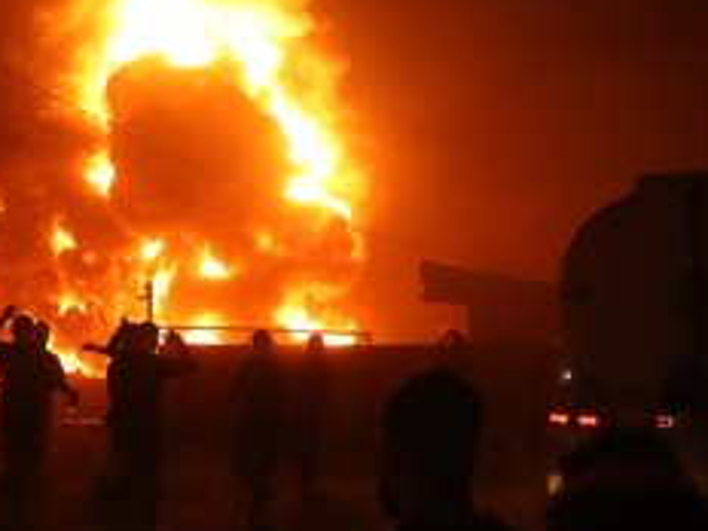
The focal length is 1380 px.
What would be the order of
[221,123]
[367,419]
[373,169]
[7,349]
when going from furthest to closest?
[373,169], [221,123], [367,419], [7,349]

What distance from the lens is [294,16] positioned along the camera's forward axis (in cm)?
4430

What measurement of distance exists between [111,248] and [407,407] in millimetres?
40250

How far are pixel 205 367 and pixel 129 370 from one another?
13904 mm

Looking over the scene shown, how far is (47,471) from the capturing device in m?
18.8

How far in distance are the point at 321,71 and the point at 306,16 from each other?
185cm

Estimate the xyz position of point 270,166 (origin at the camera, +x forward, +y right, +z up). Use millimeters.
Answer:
(42423, -2585, 3053)

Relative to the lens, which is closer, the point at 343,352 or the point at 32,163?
the point at 343,352

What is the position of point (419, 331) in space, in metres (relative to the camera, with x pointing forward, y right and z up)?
(59.82, 2.74, -2.77)

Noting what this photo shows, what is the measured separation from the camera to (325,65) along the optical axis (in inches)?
1765

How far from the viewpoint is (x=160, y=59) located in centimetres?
4242

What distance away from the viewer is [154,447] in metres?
12.5

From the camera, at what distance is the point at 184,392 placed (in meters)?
25.7

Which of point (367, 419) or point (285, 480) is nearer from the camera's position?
point (285, 480)

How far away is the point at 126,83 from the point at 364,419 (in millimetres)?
19331

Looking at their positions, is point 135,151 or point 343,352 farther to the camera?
point 135,151

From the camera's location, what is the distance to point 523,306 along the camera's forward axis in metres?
43.9

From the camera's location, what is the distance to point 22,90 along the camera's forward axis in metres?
45.4

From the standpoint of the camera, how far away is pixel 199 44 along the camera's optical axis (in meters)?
43.8

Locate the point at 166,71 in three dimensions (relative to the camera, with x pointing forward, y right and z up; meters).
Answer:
(41.94, -5.77, 5.96)

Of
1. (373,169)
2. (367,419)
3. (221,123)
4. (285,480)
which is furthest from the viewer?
(373,169)

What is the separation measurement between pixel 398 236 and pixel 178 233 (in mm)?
18300

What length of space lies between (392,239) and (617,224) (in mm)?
44689
